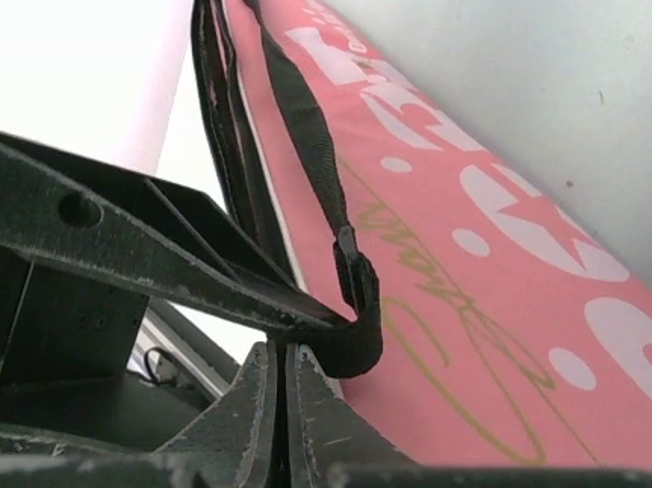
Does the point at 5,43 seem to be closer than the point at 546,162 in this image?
No

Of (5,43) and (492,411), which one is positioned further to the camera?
(5,43)

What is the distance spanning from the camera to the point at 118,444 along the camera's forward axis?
0.14 m

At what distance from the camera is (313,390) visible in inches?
4.05

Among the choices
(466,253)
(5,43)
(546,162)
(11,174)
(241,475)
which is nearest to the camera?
(241,475)

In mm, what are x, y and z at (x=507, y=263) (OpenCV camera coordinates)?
(84, 9, 276)

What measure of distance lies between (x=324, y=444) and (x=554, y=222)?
0.29 m

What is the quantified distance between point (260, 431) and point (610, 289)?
0.846 ft

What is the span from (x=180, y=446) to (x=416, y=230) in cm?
20.6

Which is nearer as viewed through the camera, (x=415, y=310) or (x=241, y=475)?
(x=241, y=475)

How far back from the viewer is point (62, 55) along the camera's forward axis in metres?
0.73

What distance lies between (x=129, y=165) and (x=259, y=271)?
710 mm

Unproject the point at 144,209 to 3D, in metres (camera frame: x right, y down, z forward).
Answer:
(-0.048, -0.009, 0.151)

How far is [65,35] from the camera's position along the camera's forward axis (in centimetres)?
72.3

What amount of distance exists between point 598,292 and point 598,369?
6.2 centimetres

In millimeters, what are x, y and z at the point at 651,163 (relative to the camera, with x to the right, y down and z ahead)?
(180, -44, 336)

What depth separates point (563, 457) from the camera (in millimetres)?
189

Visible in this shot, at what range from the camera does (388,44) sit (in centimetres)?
50.3

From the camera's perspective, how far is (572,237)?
32.5 centimetres

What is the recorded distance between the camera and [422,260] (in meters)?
0.25

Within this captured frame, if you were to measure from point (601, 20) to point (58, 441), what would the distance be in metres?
0.38

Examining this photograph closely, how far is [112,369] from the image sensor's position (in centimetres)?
16.5

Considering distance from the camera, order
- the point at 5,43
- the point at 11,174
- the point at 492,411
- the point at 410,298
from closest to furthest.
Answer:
the point at 11,174 → the point at 492,411 → the point at 410,298 → the point at 5,43
